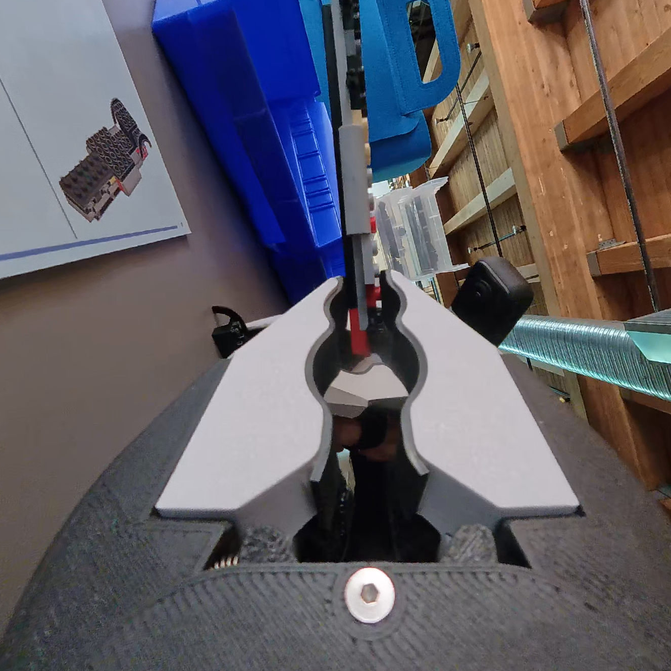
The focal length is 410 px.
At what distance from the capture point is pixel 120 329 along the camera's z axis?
0.131 m

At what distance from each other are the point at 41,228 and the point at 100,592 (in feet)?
0.288

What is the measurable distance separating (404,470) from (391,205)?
1852 millimetres

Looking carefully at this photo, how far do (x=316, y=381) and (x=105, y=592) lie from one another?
0.171ft

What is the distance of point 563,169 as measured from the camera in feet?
11.786

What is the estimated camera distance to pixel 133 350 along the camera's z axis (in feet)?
0.445

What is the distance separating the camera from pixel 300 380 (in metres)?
0.089

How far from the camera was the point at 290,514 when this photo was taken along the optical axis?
7.1 centimetres

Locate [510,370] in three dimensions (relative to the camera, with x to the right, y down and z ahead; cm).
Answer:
(3.9, 0.8, 8.8)

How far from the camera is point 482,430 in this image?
0.246 ft

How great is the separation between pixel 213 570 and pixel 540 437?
2.26 inches

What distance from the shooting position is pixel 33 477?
0.290ft

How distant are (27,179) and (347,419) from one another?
0.189 metres

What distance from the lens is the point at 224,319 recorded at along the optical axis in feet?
0.770

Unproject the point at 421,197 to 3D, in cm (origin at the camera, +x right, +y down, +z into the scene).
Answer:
(40.1, -63.1, 179.9)

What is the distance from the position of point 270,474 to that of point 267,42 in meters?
0.559

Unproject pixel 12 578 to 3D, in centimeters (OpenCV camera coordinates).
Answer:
(-5.7, 4.3, 7.9)

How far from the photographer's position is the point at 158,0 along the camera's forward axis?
10.24 inches
